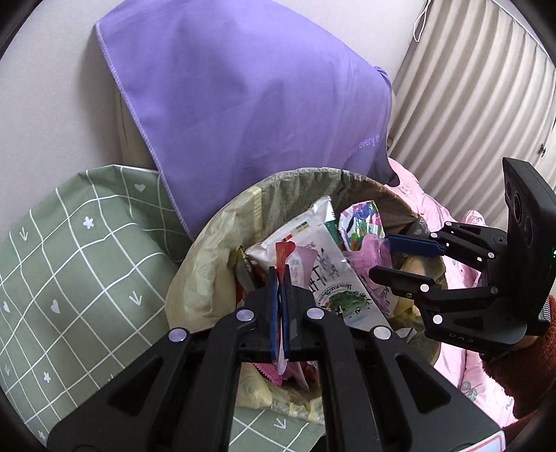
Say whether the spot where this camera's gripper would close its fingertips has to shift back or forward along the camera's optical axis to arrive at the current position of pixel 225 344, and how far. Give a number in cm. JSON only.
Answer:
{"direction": "back", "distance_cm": 6.9}

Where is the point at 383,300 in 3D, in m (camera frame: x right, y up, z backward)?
(0.094, -0.066, -0.160)

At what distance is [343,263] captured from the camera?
6.00 inches

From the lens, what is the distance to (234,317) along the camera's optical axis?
0.251ft

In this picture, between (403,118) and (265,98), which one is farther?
(403,118)

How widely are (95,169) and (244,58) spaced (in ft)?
0.632

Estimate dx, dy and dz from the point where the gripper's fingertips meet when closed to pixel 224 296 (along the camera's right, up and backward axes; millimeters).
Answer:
(-35, -16, -11)

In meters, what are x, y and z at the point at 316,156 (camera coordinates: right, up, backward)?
(0.058, 0.095, -0.285)

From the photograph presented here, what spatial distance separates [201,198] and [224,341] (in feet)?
0.522

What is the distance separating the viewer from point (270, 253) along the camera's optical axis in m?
0.170

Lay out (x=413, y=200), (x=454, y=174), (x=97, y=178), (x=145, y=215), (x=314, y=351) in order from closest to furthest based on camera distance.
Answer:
(x=314, y=351), (x=97, y=178), (x=145, y=215), (x=413, y=200), (x=454, y=174)

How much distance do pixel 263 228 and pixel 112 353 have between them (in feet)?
0.644

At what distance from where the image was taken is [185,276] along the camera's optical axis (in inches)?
4.85

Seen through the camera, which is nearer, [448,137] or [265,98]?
[265,98]

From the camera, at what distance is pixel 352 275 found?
0.493 ft

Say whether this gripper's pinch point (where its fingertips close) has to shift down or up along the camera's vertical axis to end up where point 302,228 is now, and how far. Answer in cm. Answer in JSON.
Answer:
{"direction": "up", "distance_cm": 3.2}

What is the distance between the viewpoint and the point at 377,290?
0.158 meters

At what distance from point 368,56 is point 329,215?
1051mm

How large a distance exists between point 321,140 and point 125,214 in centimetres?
27.2

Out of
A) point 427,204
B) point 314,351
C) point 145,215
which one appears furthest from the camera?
point 427,204

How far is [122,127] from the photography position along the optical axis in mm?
162

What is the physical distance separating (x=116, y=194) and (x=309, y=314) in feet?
0.783

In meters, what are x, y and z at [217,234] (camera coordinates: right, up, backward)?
(-0.039, -0.007, -0.141)

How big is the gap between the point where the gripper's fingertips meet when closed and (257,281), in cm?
4.5

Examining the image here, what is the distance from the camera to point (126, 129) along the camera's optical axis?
16.1 cm

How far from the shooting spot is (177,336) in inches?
2.52
